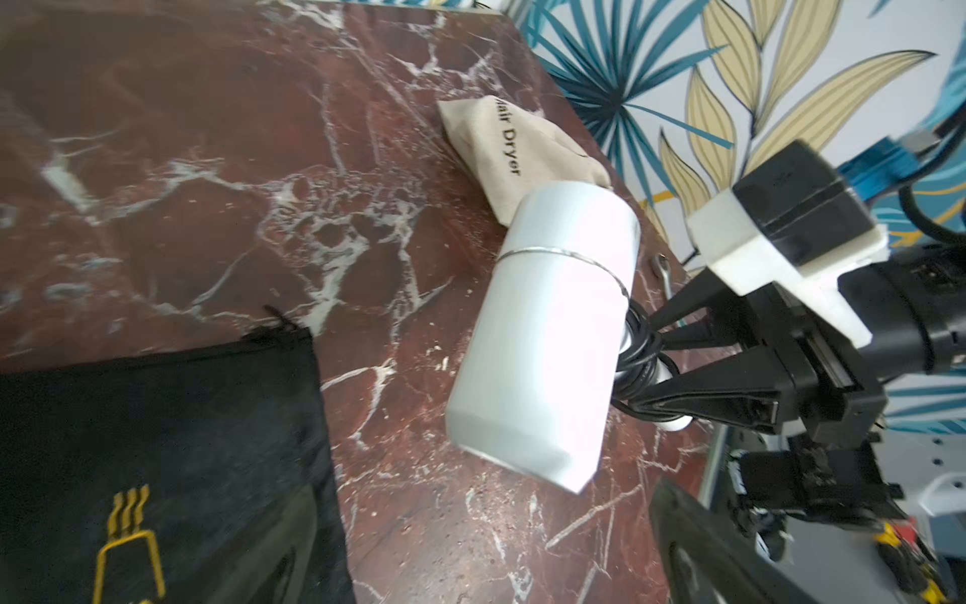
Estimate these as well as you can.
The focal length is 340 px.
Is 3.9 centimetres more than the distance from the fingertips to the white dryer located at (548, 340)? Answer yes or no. no
